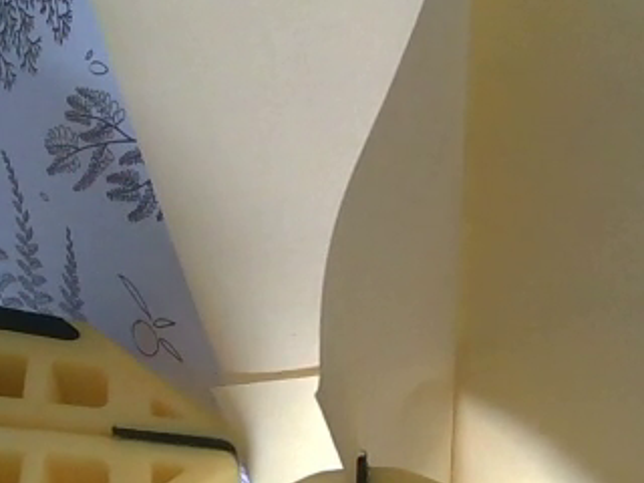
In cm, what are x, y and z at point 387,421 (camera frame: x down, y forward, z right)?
(2.3, 10.3, 0.9)

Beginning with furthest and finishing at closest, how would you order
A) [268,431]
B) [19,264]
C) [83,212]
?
[19,264] > [83,212] > [268,431]

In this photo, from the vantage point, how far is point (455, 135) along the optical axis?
0.097m

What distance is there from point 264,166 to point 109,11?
1.78 inches

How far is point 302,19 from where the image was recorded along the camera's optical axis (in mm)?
112

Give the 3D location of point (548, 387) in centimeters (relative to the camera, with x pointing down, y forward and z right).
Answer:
(1.8, 9.8, 2.8)

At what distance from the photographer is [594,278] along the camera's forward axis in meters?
0.090

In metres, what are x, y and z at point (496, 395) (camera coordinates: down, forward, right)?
(0.020, 0.103, 0.023)

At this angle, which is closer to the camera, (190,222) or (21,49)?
(190,222)

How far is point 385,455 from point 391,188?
3.5 centimetres

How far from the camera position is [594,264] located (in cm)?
9.0

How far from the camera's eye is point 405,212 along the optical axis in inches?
3.84

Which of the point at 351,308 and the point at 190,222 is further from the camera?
the point at 190,222

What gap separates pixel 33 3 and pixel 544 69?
0.113 metres

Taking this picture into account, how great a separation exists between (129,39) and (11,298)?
89 mm

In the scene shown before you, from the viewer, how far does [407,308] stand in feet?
0.330

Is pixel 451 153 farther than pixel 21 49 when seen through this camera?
No

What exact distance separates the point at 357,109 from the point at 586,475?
0.056 meters

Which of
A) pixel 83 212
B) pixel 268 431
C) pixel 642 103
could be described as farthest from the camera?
pixel 83 212

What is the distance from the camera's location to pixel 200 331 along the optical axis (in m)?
0.148

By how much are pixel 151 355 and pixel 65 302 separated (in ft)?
0.104

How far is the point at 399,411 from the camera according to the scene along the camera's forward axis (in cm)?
10.4

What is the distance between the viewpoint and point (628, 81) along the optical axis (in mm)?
82
